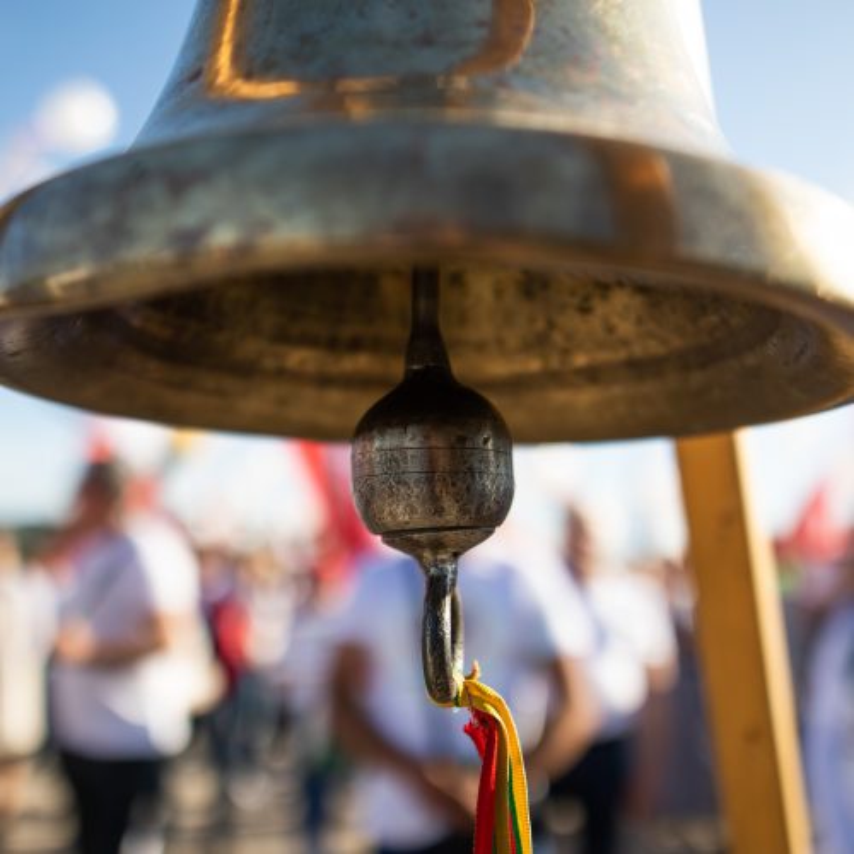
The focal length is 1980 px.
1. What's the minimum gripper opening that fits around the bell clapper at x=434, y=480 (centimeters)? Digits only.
6.7
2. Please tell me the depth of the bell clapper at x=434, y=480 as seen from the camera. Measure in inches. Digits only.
33.8
